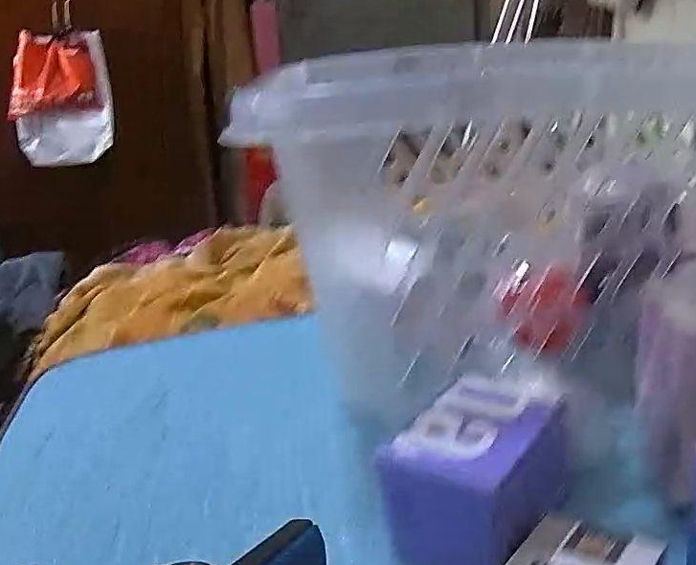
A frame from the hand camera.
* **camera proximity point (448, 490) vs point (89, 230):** Point (448, 490).
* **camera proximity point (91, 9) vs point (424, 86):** Point (424, 86).
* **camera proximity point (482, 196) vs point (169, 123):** Point (482, 196).
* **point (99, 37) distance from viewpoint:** 2.13 m.
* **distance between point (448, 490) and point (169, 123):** 2.29 m.
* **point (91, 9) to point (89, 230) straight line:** 0.74 m.
